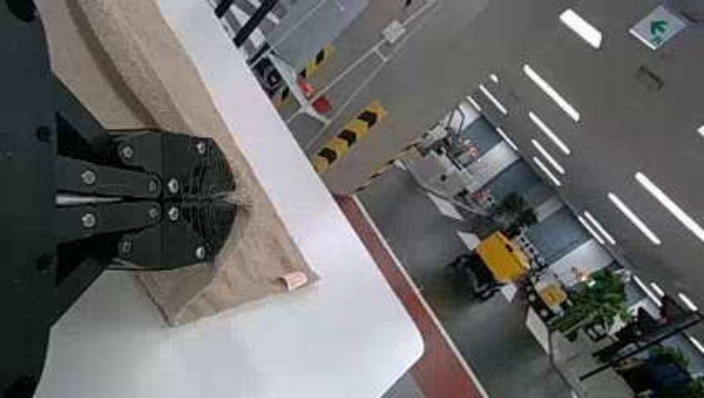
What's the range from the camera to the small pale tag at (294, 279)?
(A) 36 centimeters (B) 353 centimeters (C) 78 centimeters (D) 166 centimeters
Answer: (A)
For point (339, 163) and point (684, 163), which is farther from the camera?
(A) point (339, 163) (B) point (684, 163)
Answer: (B)
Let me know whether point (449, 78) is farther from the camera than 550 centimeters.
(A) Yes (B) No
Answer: (B)
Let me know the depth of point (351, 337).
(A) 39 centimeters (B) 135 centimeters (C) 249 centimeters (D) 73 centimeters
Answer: (A)
